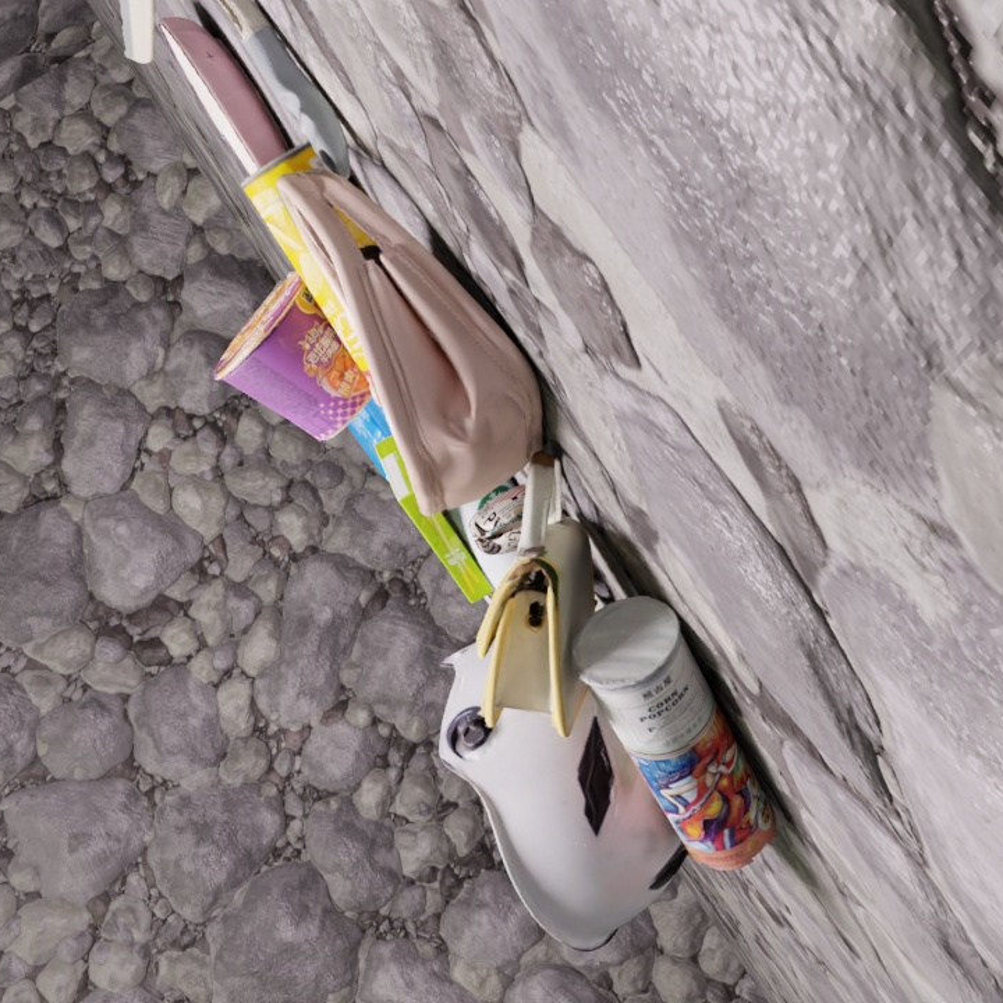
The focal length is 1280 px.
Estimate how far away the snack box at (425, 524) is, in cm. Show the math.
Opposite edges: (377, 443), (484, 599)
Actual span: about 17.2 cm
Span in pixels = sqrt((484 - 377)^2 + (599 - 443)^2) = 189 px
Distance from the camera = focal length * actual span / span in pixels = 1280 * 17.2 / 189 = 116.5 cm
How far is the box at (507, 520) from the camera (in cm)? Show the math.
Opposite edges: (489, 554), (555, 501)
Actual span: about 6.8 cm
Span in pixels = sqrt((555 - 489)^2 + (554 - 501)^2) = 85 px
Distance from the camera = focal length * actual span / span in pixels = 1280 * 6.8 / 85 = 102.4 cm
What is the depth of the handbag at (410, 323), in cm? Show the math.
Opposite edges: (328, 172), (476, 501)
Actual span: about 22.9 cm
Span in pixels = sqrt((476 - 328)^2 + (501 - 172)^2) = 361 px
Distance from the camera = focal length * actual span / span in pixels = 1280 * 22.9 / 361 = 81.2 cm
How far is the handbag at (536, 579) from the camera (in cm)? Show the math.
Opposite edges: (550, 453), (521, 711)
Actual span: about 17.2 cm
Span in pixels = sqrt((550 - 521)^2 + (711 - 453)^2) = 260 px
Distance from the camera = focal length * actual span / span in pixels = 1280 * 17.2 / 260 = 84.7 cm
